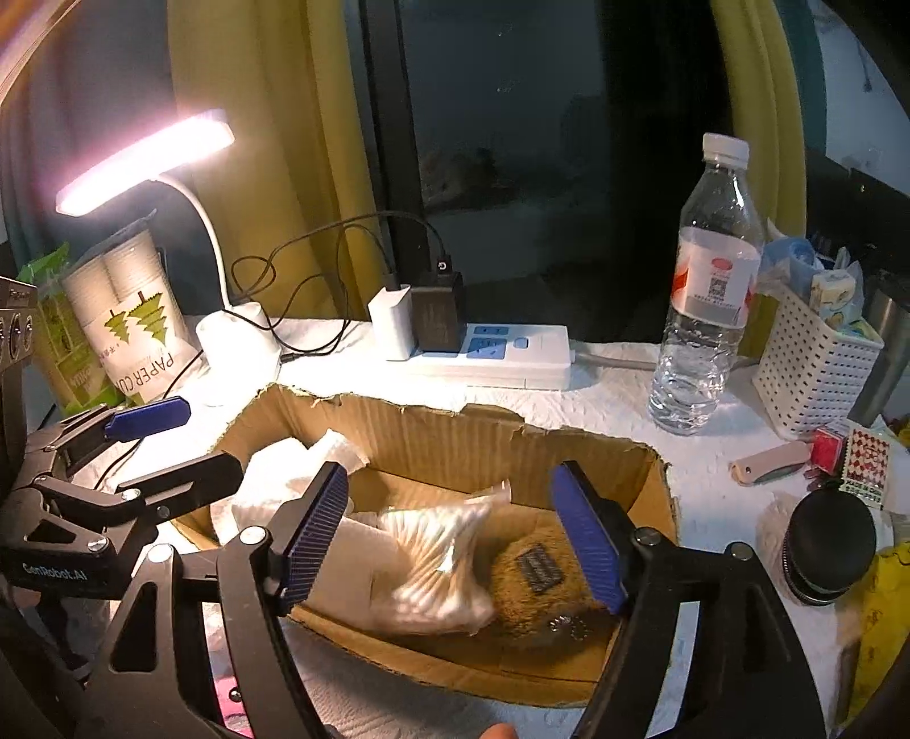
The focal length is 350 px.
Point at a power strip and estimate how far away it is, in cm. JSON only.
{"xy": [500, 355], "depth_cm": 31.2}
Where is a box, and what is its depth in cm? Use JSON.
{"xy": [427, 455], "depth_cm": 21.7}
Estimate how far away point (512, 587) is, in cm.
14.5
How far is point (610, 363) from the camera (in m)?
0.320
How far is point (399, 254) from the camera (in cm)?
66.6
